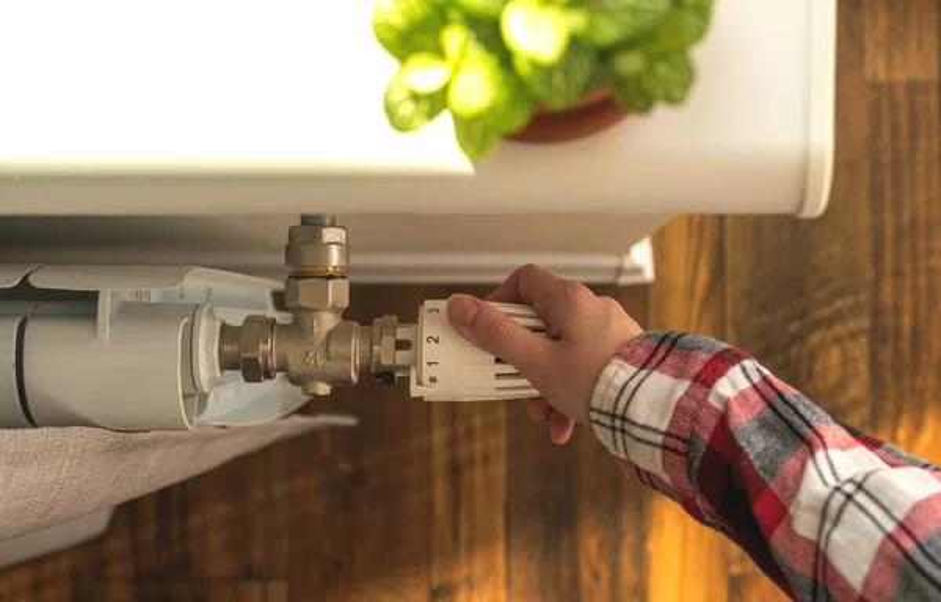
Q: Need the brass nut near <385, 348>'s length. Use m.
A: It's about 0.034 m long.
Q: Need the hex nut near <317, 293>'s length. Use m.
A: It's about 0.032 m long.
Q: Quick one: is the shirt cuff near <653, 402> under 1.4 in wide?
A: No.
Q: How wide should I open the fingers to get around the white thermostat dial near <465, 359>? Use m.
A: Best guess: 0.050 m.
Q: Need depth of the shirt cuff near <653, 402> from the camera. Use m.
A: Depth: 0.542 m.
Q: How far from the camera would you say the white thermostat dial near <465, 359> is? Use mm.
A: Roughly 559 mm from the viewpoint.
